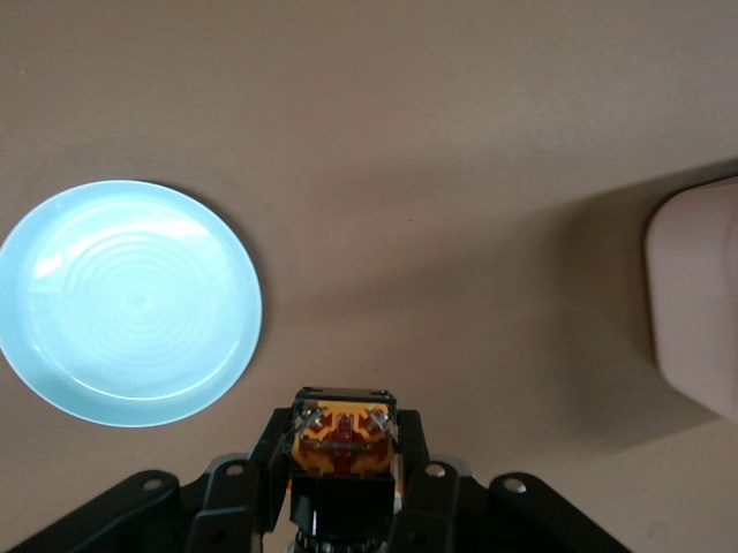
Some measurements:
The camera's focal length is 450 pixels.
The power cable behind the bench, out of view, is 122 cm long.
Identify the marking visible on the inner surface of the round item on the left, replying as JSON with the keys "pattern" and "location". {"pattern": "concentric rings", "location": "centre of the inner surface"}
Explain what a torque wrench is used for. A torque wrench is used to tighten a bolt or nut to a specific torque.
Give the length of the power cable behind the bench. 122 cm
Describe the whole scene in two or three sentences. A shiny, light blue round dish and a pale pink object with rounded corners rest on a plain brownish surface, the pink one cut off by the edge of the view. Black mechanical arms reach in from the bottom, with an orange and dark part in a black housing between them. Soft shadows fall across the surface.
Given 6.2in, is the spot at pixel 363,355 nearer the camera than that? no
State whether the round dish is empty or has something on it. Empty
